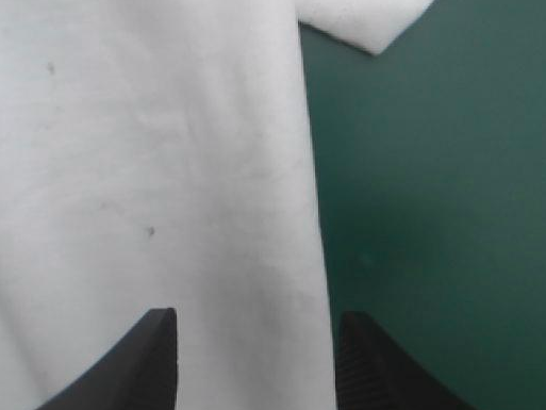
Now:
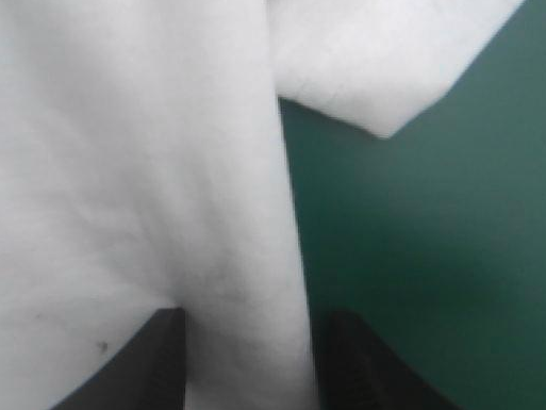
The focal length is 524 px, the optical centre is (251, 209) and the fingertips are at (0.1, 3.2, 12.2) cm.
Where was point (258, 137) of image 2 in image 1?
[282, 40]
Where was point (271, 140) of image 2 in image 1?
[292, 45]
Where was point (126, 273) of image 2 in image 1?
[172, 169]
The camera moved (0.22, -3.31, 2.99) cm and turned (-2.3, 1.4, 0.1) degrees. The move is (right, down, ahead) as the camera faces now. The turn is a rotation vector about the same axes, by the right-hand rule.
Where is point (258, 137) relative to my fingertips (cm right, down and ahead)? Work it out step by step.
In image 1: (282, 40)
Lens distortion: small
Without the rotation = (282, 40) rotated by (2.3, -1.4, -0.1) degrees = (269, 17)
Disparity in y = 17 - 137 = -120 px
Pixels from centre = 17 - 209 = -192 px
Depth = (focal length · move down - pixels from centre · move ahead) / disparity = (524 · (-3.31) - (-192) · 2.99) / (-120) = (-1734.44 - (-574.08)) / (-120) = -1160.36 / (-120) = 9.7 cm
Right of the camera = (x - centre x) · depth / focal length = (258 - 251) · 9.7 / 524 = 0.1 cm
Down from the camera = (y - centre y) · depth / focal length = (137 - 209) · 9.7 / 524 = -1.3 cm
Offset = (right, down, depth) - fingertips = (0.1, -1.3, 9.7) - (0.1, 3.2, 12.2) = (0.0, -4.5, -2.5) cm
Between the fingers? no
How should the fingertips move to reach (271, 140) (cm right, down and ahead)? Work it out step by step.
In image 1: (292, 45)
Lens distortion: small
Without the rotation = (292, 45) rotated by (2.3, -1.4, -0.1) degrees = (279, 22)
Disparity in y = 22 - 140 = -118 px
Pixels from centre = 22 - 209 = -187 px
Depth = (focal length · move down - pixels from centre · move ahead) / disparity = (524 · (-3.31) - (-187) · 2.99) / (-118) = (-1734.44 - (-559.13)) / (-118) = -1175.31 / (-118) = 10.0 cm
Right of the camera = (x - centre x) · depth / focal length = (271 - 251) · 10.0 / 524 = 0.4 cm
Down from the camera = (y - centre y) · depth / focal length = (140 - 209) · 10.0 / 524 = -1.3 cm
Offset = (right, down, depth) - fingertips = (0.4, -1.3, 10.0) - (0.1, 3.2, 12.2) = (0.3, -4.5, -2.2) cm
Between the fingers? no
